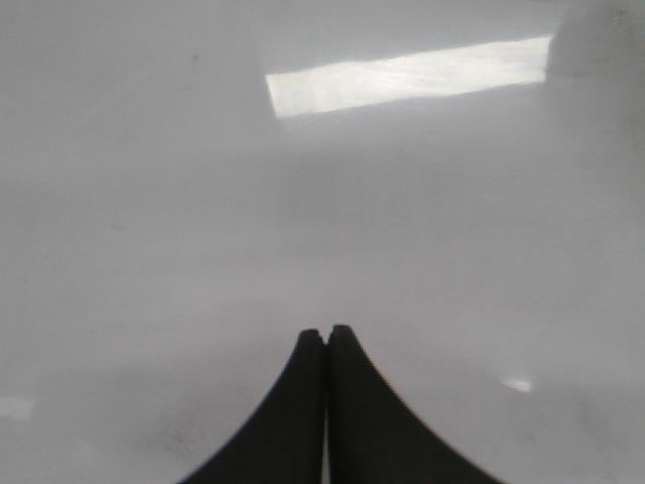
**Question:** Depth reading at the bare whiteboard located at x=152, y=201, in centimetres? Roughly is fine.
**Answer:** 18

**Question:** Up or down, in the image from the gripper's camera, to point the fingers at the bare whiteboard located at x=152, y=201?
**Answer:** up

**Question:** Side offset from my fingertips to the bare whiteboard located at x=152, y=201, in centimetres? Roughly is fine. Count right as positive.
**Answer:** -6

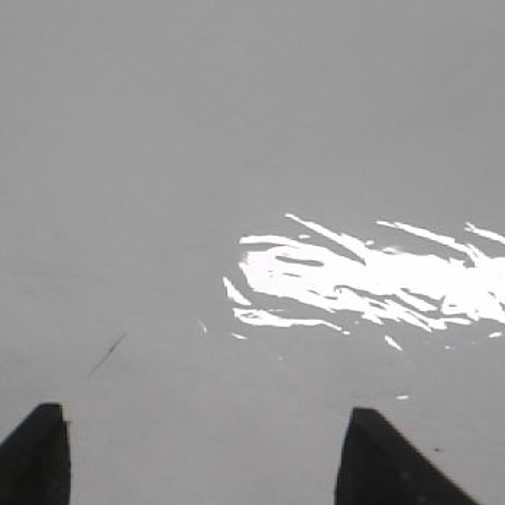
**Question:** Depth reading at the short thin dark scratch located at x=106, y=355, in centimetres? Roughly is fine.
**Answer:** 23

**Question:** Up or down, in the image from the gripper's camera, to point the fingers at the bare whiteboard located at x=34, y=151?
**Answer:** up

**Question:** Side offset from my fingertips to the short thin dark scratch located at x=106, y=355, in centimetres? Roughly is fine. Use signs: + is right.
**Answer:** -3

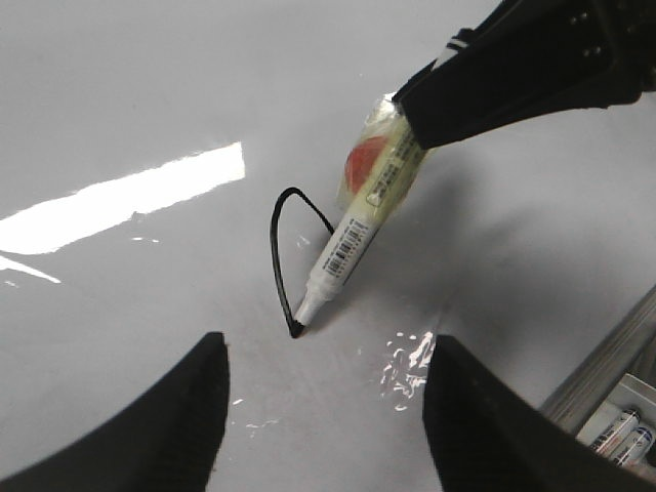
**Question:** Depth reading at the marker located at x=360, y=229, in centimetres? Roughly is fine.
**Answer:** 20

